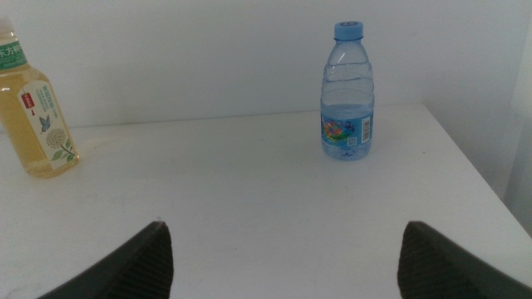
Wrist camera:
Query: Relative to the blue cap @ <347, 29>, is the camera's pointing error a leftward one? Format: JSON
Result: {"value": "yes"}
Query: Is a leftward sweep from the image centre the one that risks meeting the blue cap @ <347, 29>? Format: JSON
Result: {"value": "no"}
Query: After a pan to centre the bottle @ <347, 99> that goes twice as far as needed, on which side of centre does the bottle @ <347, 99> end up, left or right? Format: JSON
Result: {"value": "left"}
